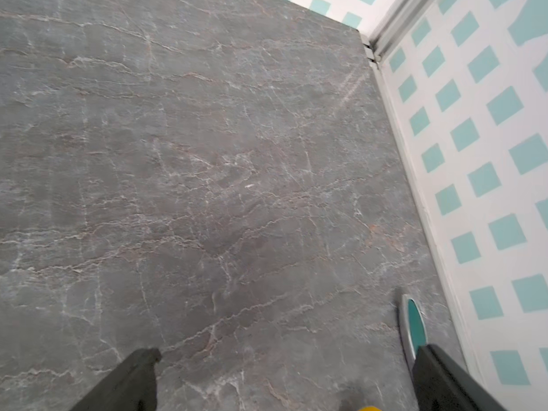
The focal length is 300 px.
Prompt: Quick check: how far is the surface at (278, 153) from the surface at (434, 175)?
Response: 10 in.

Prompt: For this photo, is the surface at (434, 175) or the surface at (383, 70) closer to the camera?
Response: The surface at (434, 175).

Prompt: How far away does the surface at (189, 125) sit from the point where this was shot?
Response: 10 in.

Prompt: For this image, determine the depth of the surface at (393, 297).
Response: 11 in.

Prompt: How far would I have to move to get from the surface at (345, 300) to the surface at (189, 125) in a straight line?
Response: 8 in.

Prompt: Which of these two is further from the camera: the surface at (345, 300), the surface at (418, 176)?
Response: The surface at (418, 176).

